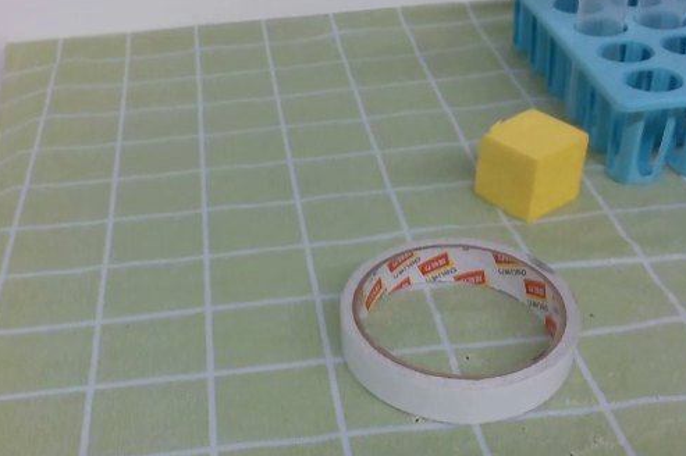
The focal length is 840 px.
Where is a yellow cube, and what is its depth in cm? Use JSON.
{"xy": [533, 155], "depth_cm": 39.4}
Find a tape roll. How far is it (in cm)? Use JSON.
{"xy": [443, 398], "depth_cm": 31.2}
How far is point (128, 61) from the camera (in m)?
0.60
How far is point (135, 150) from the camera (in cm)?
49.9
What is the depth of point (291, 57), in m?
0.58
